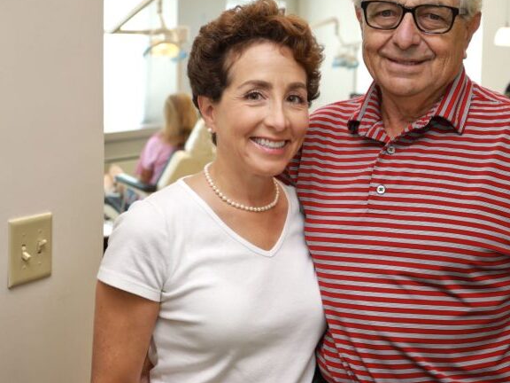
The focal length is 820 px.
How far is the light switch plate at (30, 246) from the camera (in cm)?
144.0
